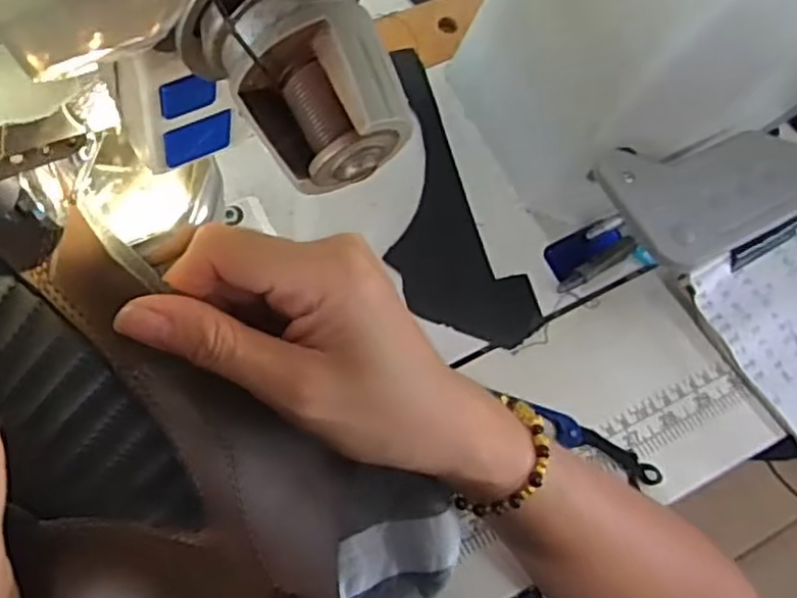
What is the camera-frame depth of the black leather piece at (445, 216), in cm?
44.8
